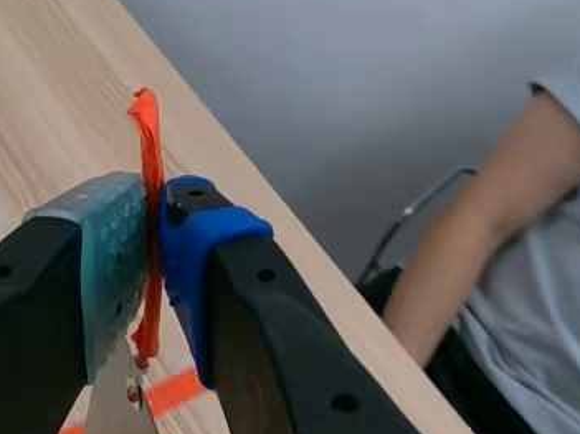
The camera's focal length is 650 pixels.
Query: distance from the spot at pixel (65, 302) to the spot at pixel (75, 170)? Report lengths in centimeters. Use a full sentence.
Result: The segment joining the spot at pixel (65, 302) and the spot at pixel (75, 170) has a length of 47.9 centimetres.
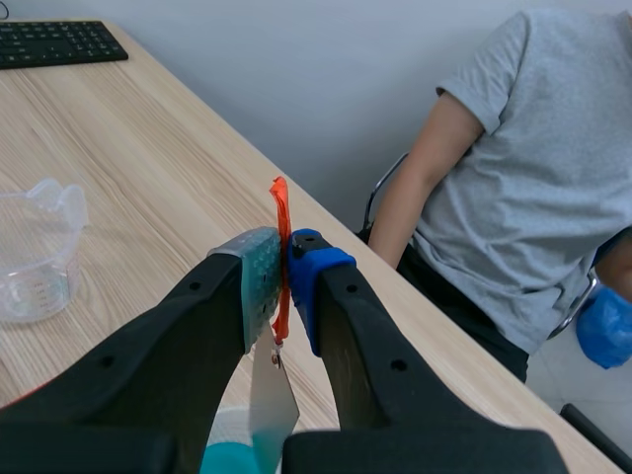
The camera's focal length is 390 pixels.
Query: distance from the spot at pixel (470, 322) to the spot at pixel (320, 34)? Report lengths in centimeters. Use a full sentence.
Result: The segment joining the spot at pixel (470, 322) and the spot at pixel (320, 34) has a length of 65.3 centimetres.
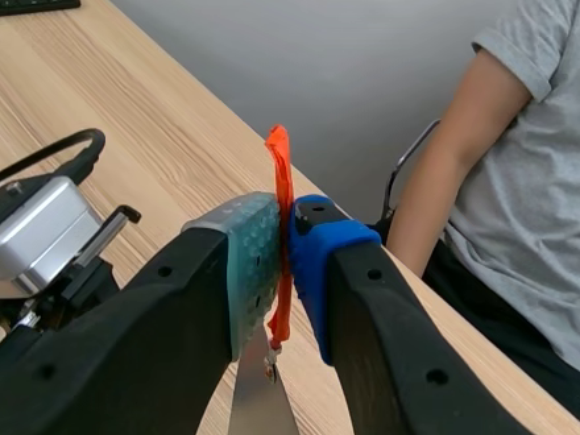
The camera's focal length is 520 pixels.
Query: distance from the spot at pixel (297, 67) to the spot at pixel (230, 20)? Report lengths in centimeters. Use a full sentence.
Result: The segment joining the spot at pixel (297, 67) and the spot at pixel (230, 20) has a length of 14.8 centimetres.
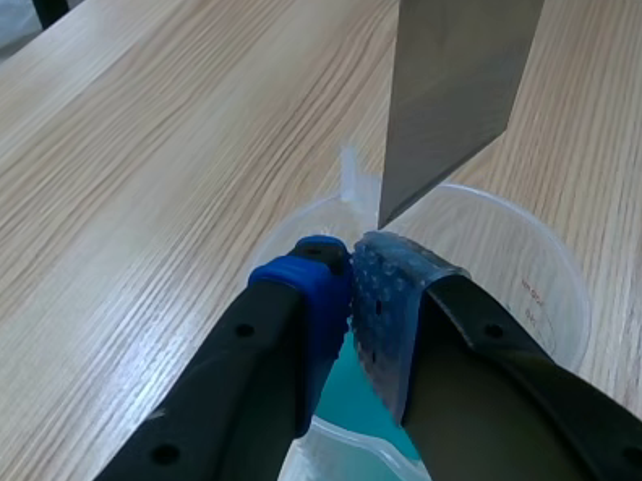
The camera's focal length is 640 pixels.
Query: distance from the spot at pixel (89, 428) to the spot at pixel (417, 446)? Report lengths in centimeters. Use a full sentence.
Result: The segment joining the spot at pixel (89, 428) and the spot at pixel (417, 446) has a length of 18.4 centimetres.
